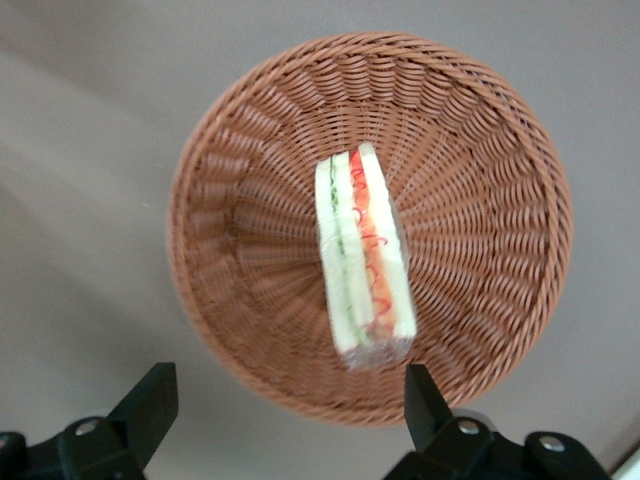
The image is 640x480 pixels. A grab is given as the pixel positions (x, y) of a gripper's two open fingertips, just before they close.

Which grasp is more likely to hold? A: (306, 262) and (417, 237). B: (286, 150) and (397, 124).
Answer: A

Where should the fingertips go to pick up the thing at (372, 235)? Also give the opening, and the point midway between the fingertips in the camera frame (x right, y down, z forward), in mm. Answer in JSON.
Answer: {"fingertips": [[298, 274], [430, 248]], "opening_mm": 85, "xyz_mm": [25, 10, 245]}

